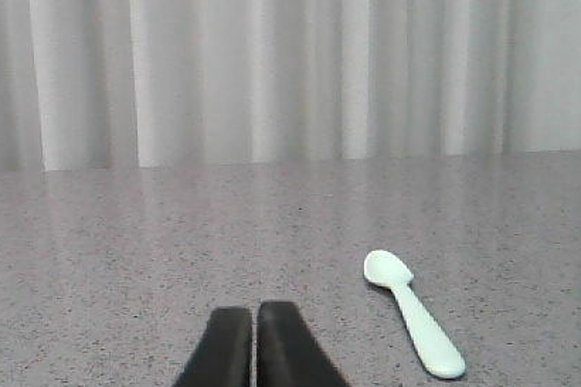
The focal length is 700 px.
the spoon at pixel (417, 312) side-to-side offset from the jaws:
Right 107 mm
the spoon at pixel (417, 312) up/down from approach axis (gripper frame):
Down 167 mm
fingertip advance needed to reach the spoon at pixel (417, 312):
268 mm
